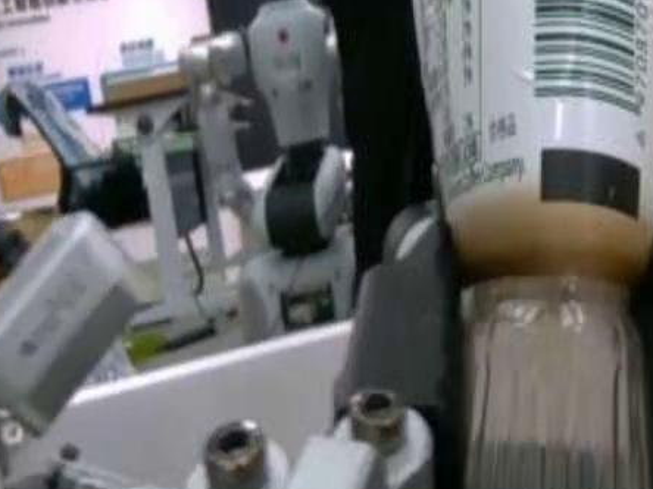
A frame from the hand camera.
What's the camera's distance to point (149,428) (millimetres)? About 548 millimetres from the camera.
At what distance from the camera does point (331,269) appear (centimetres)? Roughly 232.9 centimetres from the viewpoint.
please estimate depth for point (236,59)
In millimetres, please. 2385 millimetres from the camera.
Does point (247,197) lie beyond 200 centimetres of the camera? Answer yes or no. yes
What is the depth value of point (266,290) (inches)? That's 92.5 inches.
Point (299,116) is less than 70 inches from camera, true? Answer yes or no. no
